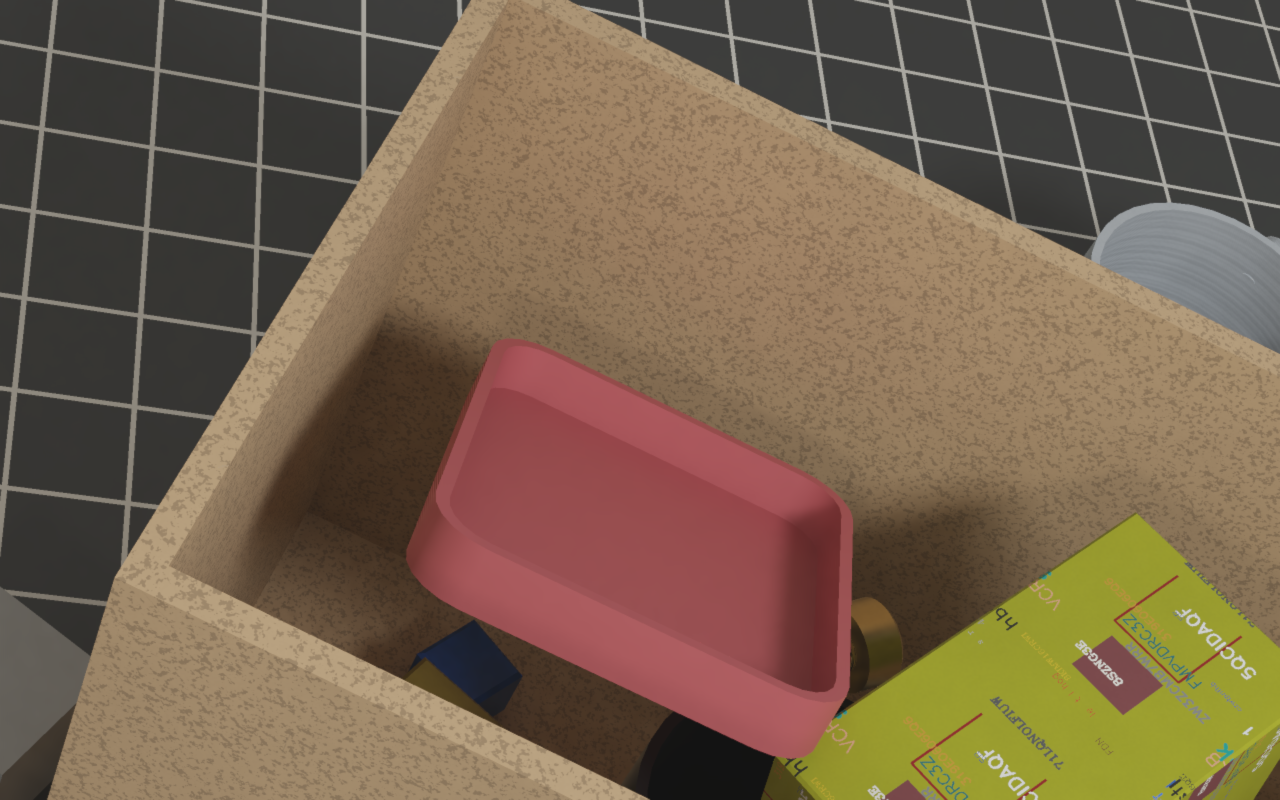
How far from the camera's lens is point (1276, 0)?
1074 mm

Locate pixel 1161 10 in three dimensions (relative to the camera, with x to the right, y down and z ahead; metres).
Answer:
(0.217, -0.162, 1.043)

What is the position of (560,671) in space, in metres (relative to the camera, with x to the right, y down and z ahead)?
(-0.024, 0.080, 0.744)

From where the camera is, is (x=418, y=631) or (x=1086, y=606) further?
(x=418, y=631)

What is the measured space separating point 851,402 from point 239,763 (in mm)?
216

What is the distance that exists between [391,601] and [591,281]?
0.472 feet

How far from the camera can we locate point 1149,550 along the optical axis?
586 millimetres

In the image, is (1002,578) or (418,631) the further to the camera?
(418,631)

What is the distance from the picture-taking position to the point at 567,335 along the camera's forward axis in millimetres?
661

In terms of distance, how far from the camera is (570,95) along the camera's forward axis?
1.979 feet

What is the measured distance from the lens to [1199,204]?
97.5 cm

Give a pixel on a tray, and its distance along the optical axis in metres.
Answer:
(643,548), 0.577 metres

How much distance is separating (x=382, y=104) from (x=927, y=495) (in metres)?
0.291

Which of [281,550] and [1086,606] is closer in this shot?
[1086,606]

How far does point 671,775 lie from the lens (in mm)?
659

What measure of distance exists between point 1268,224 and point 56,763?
0.536 metres

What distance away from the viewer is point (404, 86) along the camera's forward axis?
87.3 centimetres

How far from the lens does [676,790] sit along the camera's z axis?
0.669m
